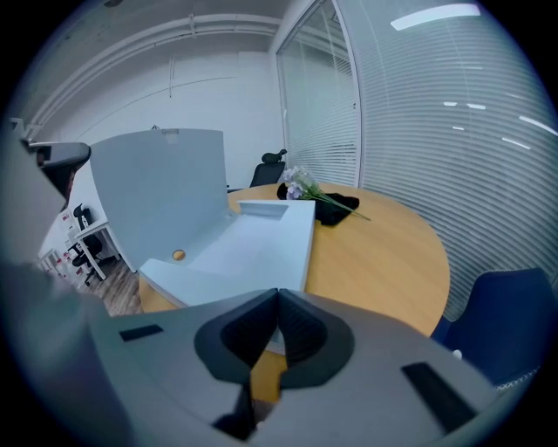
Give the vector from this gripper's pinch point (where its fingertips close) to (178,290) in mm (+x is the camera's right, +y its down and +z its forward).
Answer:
(-108, 21, 8)

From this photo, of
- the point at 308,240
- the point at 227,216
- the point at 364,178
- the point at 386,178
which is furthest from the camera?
the point at 364,178

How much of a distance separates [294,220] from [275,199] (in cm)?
35.4

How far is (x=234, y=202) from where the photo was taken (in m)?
0.601

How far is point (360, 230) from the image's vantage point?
0.982ft

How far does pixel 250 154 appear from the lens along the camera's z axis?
5.004 feet

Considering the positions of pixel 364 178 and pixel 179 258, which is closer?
pixel 179 258

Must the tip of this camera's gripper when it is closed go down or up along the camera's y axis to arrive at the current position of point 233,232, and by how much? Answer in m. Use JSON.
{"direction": "up", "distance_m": 0.031}

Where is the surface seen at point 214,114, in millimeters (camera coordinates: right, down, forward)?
(-806, -1328, 1223)

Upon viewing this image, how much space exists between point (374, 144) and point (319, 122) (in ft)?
1.727

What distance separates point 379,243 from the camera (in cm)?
24.7

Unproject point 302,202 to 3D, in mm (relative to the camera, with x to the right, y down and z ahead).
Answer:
(55, -56, 335)

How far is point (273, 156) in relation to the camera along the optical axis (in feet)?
4.391

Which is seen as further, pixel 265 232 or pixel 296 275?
pixel 265 232

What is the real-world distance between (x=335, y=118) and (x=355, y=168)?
0.389m

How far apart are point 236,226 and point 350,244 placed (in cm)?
28.2

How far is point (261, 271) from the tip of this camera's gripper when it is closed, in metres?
0.033

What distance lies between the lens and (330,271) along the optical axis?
0.201m

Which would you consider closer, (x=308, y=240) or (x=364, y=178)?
(x=308, y=240)

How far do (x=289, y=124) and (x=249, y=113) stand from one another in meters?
0.529

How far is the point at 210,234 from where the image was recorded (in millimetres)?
312

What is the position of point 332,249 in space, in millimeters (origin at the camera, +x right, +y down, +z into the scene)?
(103, 51, 248)

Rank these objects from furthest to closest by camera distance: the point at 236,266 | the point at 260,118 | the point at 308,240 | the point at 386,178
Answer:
the point at 260,118 → the point at 386,178 → the point at 236,266 → the point at 308,240

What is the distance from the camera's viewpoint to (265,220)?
35.8 cm

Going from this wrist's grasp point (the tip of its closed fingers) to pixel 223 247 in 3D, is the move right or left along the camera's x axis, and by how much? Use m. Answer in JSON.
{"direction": "left", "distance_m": 0.115}

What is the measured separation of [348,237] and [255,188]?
0.731 metres

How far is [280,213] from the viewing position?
1.133 feet
